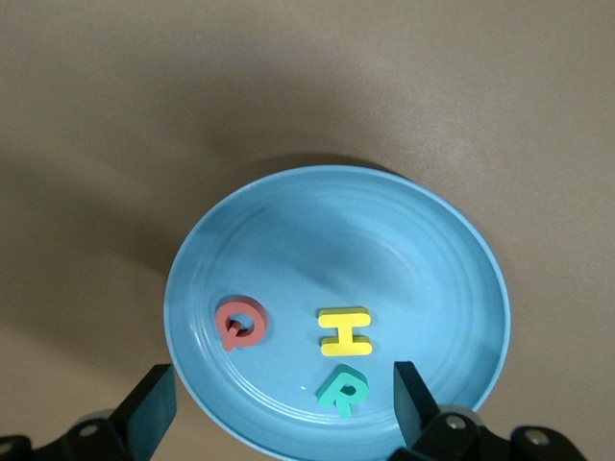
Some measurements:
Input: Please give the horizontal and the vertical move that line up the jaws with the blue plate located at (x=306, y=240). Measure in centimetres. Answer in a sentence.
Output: Pointing the fingers straight at the blue plate located at (x=306, y=240) calls for a shift of 0.9 centimetres to the right and 4.8 centimetres up.
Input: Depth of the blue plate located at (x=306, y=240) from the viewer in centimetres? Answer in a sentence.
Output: In this image, the depth of the blue plate located at (x=306, y=240) is roughly 22.0 centimetres.
